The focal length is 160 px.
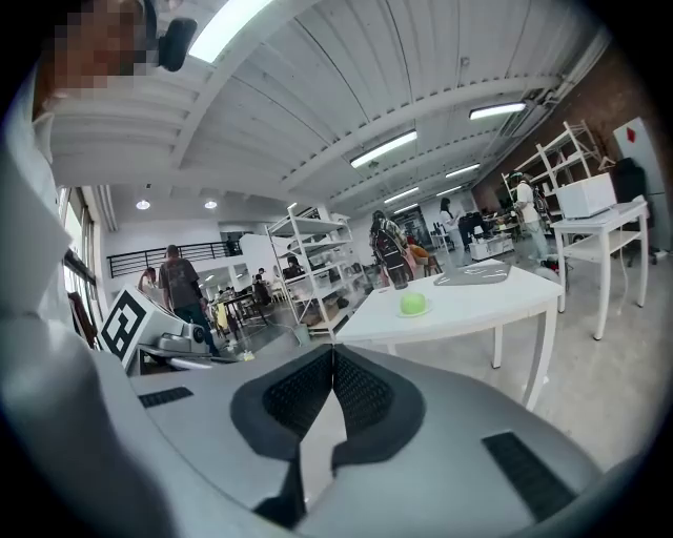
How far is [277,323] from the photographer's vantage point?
2.936 meters

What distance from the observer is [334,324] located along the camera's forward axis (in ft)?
7.796

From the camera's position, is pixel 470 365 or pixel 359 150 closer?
pixel 470 365

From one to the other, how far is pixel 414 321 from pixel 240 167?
2.957 metres

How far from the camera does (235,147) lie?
1.647m

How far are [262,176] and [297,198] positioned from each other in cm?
98.0

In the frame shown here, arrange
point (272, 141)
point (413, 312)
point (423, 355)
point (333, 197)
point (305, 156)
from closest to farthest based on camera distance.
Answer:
point (413, 312)
point (423, 355)
point (272, 141)
point (305, 156)
point (333, 197)

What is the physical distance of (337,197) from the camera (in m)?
4.415

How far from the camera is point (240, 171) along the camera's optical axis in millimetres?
2156

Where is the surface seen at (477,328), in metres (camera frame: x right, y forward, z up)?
(0.431, 0.364, -0.191)

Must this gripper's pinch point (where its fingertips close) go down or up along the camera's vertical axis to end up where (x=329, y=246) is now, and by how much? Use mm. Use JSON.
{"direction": "up", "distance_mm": 438}

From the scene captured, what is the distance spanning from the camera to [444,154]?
10.073ft

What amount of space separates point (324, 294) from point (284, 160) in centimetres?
231.9

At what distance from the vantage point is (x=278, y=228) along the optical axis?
7.819 ft

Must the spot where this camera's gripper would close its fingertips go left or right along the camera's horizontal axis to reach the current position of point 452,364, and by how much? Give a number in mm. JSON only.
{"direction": "right", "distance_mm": 925}

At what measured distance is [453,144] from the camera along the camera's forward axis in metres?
2.730

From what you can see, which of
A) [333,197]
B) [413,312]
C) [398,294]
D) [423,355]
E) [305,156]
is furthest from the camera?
[333,197]

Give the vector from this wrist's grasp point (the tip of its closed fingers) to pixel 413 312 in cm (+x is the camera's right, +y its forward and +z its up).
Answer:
(29.2, 42.3, -11.9)

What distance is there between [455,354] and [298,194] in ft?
12.562

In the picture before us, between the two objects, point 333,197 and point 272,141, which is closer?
point 272,141

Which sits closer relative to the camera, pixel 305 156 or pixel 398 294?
pixel 398 294

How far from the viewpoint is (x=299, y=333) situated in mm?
2237

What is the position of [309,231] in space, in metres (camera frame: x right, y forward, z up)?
(-0.536, 3.240, 0.704)

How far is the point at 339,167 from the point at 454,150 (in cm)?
306.1

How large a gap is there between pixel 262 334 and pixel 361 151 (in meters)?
3.829

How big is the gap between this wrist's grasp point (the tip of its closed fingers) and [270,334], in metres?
2.698

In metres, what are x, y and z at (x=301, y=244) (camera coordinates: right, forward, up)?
(-0.478, 2.179, 0.296)
